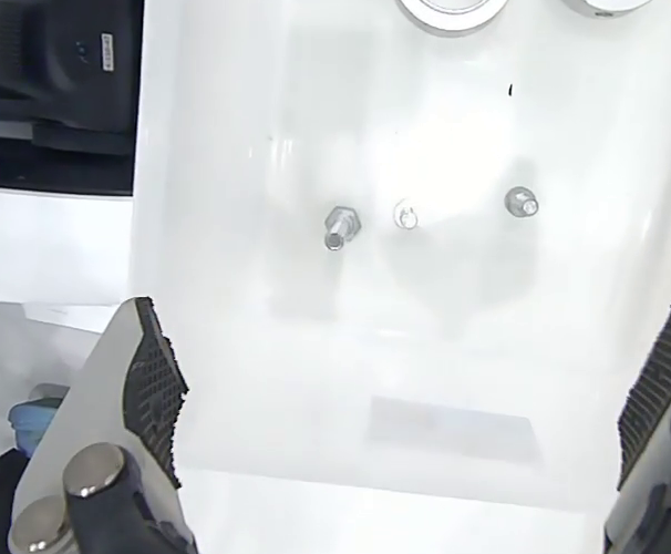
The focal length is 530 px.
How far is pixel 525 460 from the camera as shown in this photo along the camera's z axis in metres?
0.168

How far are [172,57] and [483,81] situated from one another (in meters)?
0.128

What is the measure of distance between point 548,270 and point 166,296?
15.7 centimetres

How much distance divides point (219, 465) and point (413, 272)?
11.7 cm

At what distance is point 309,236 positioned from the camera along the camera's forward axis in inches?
9.50

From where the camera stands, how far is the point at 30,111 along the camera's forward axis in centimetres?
64.6

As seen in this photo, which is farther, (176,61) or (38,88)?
(38,88)

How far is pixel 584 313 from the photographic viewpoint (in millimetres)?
231

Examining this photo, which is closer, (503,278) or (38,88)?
(503,278)

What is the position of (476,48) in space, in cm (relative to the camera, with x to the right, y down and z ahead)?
(5.5, -9.4, 21.1)

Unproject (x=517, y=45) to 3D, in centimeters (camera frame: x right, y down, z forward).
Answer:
(7.2, -9.5, 20.8)

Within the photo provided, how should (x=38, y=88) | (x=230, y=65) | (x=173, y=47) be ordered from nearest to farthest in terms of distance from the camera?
(x=173, y=47), (x=230, y=65), (x=38, y=88)

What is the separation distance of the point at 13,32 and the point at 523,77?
59.1 cm

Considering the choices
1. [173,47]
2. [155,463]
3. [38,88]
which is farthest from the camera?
[38,88]

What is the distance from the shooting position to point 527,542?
10.52 inches

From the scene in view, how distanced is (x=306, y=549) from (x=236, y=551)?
0.037 meters

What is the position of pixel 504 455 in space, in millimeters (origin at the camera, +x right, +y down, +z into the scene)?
(53, 60, 169)

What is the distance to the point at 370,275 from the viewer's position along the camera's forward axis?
0.242 meters

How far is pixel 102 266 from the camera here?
0.627 metres

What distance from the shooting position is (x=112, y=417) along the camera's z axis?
9.6 centimetres

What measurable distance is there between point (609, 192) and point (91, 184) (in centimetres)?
55.4

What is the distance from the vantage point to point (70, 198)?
0.596m

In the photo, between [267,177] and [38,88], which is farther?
[38,88]
